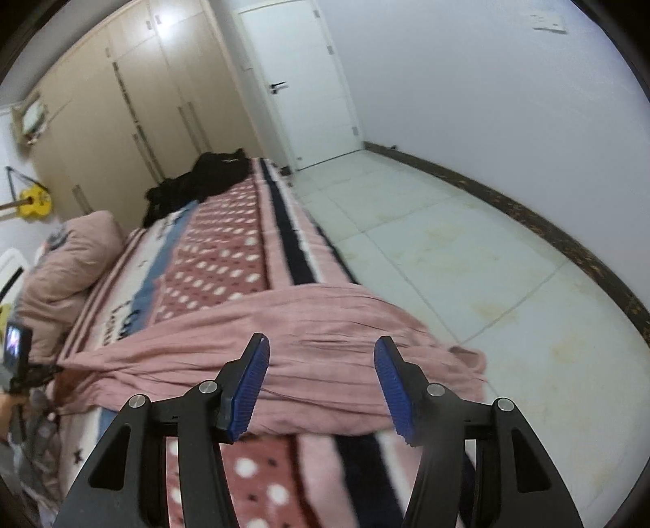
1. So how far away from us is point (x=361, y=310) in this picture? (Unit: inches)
Close to 10 in.
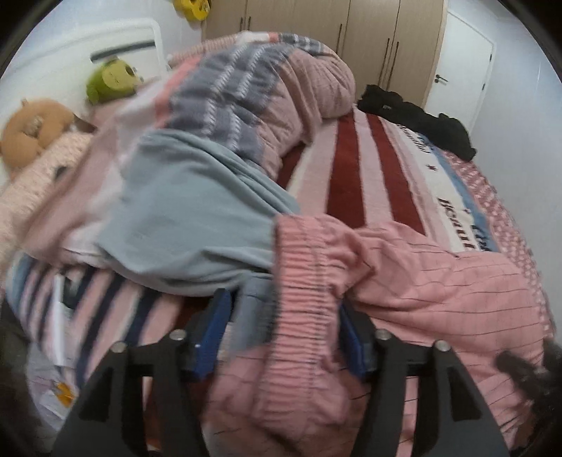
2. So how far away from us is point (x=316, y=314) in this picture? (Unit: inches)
Close to 3 in.
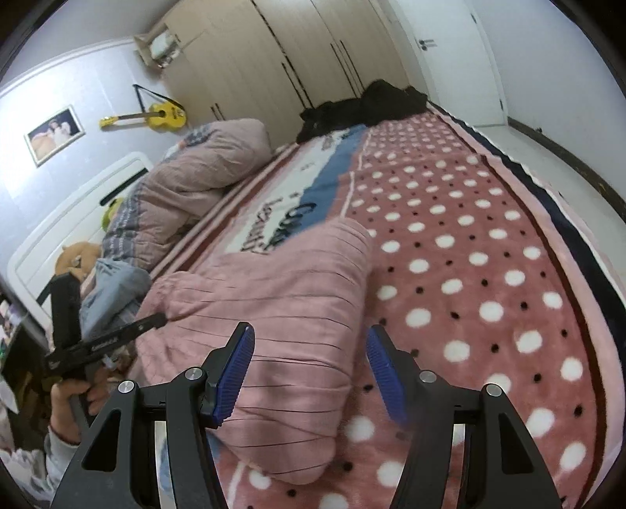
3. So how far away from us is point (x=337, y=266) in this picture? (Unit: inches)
Close to 7 in.
